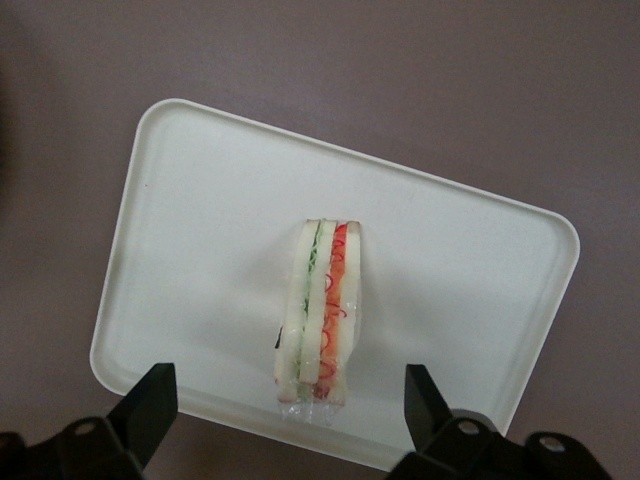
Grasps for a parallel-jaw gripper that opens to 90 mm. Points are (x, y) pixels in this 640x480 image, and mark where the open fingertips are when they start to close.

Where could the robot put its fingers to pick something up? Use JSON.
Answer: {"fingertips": [[271, 301], [370, 316]]}

